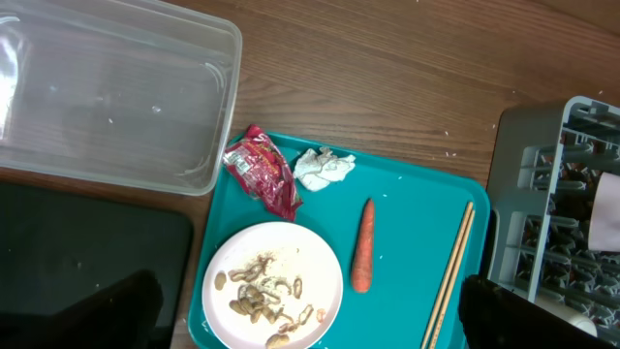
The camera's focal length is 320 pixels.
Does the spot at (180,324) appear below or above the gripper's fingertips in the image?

below

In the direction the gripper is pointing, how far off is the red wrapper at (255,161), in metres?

0.301 m

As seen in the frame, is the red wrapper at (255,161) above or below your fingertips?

above

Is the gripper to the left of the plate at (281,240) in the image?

no

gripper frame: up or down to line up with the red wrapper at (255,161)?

down

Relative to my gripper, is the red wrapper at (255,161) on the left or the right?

left

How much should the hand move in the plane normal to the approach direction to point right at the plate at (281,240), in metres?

left: 0.040 m, then down: 0.196 m

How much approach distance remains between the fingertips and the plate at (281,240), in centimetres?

27.4 cm

